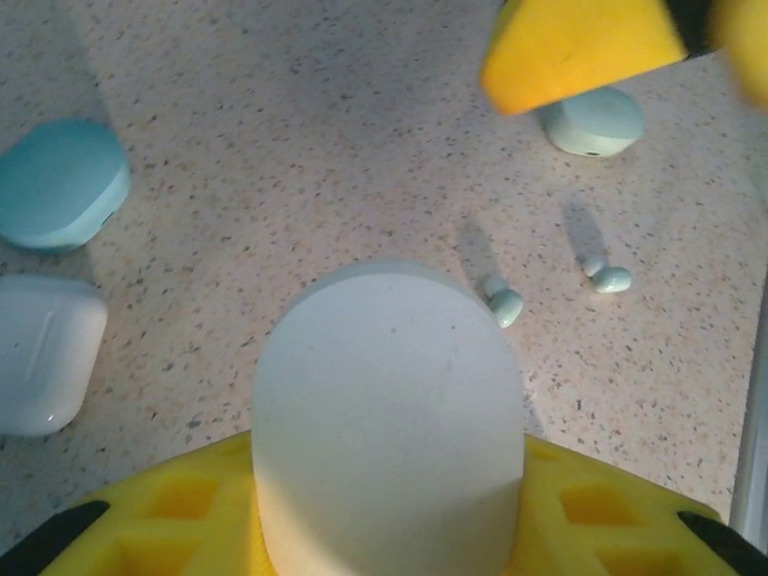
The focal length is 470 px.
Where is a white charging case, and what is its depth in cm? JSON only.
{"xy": [52, 317], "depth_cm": 17.2}
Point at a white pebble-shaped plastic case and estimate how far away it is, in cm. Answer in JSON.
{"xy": [388, 431], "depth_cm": 6.4}
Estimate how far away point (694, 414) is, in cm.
25.4
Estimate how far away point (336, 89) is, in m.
0.27
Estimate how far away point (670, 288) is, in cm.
28.0
